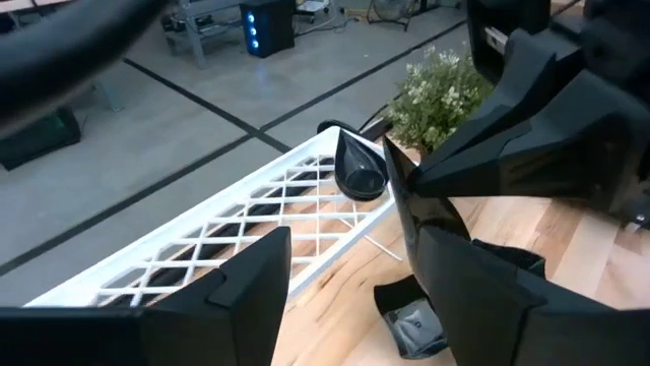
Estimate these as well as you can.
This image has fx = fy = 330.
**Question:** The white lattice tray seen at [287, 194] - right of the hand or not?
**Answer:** no

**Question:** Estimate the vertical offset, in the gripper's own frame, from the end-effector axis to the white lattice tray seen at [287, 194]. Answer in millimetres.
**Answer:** 63 mm down

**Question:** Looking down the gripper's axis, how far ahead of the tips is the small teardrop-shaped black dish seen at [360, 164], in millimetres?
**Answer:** approximately 201 mm

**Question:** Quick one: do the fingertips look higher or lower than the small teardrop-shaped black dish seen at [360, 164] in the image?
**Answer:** lower

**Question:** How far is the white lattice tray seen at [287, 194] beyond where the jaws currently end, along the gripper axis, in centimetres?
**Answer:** approximately 20.6 cm

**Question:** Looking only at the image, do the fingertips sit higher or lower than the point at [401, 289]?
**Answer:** higher

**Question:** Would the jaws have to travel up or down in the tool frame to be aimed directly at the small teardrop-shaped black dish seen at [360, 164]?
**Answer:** down

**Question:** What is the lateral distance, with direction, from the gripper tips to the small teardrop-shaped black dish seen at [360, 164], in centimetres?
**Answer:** 2.0 cm to the right

